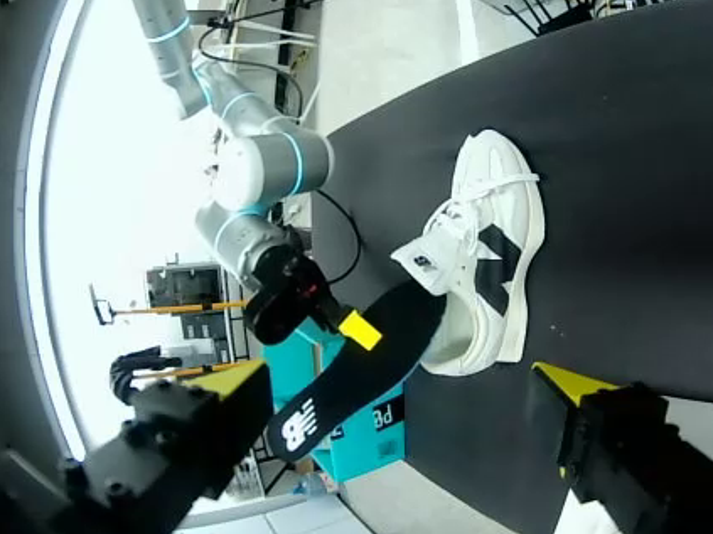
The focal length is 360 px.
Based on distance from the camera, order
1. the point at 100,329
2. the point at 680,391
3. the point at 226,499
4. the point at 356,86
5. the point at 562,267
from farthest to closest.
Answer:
the point at 226,499 > the point at 100,329 > the point at 356,86 > the point at 562,267 > the point at 680,391

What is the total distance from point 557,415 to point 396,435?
624 mm

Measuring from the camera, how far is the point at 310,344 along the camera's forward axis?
0.97 m

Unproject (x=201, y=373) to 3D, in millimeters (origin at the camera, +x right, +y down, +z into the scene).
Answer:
(-1263, 861, 2588)

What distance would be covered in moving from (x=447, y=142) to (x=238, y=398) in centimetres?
48.0

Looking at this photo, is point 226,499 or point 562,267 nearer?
point 562,267

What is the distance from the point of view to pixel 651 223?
0.25 m

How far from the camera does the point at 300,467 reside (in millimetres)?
3152

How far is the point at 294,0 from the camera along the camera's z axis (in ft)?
9.56

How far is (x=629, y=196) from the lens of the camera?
0.869 ft

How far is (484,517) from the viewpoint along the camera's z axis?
4.693 feet

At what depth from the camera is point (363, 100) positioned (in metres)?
2.04

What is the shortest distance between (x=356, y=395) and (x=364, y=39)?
2.30 metres

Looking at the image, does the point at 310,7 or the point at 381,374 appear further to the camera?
the point at 310,7

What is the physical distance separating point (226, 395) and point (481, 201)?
1.103 feet

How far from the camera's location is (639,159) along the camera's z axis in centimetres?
24.9

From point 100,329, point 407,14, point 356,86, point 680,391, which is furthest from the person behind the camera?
point 100,329

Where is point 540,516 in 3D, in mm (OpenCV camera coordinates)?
(248, 367, 365)

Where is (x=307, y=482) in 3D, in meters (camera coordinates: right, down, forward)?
(-0.525, 2.094, 2.975)

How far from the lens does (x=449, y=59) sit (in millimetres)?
1372

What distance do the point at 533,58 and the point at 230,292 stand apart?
304.1cm

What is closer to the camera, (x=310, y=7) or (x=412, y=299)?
(x=412, y=299)

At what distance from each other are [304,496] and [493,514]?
324.4 centimetres
